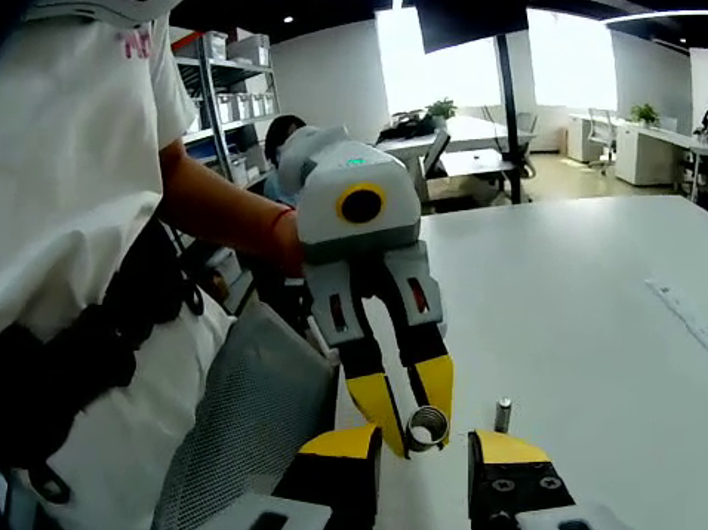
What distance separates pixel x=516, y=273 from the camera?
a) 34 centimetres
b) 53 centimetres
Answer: b)
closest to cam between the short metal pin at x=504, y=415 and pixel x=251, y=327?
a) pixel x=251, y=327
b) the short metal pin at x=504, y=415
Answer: b)
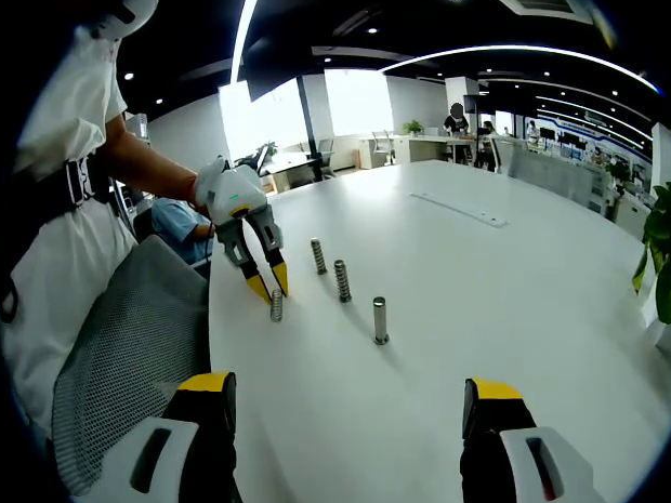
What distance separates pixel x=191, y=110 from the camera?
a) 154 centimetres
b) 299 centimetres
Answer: b)
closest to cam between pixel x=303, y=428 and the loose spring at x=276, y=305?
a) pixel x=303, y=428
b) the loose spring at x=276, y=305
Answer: a)
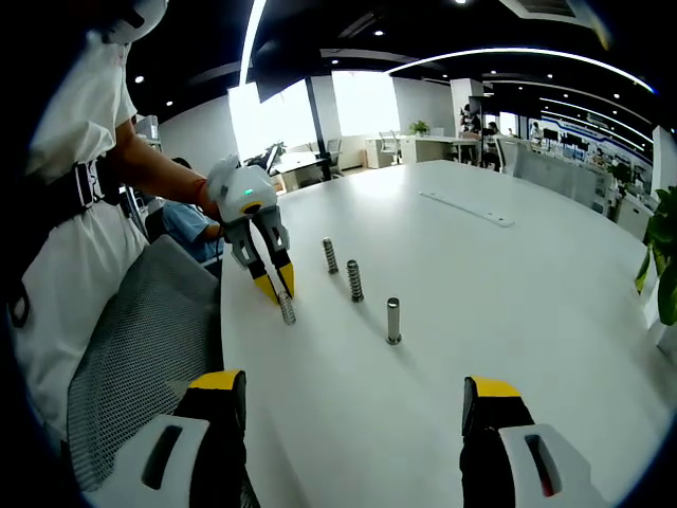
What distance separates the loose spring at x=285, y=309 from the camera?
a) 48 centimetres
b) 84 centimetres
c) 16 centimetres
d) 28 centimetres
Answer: d)
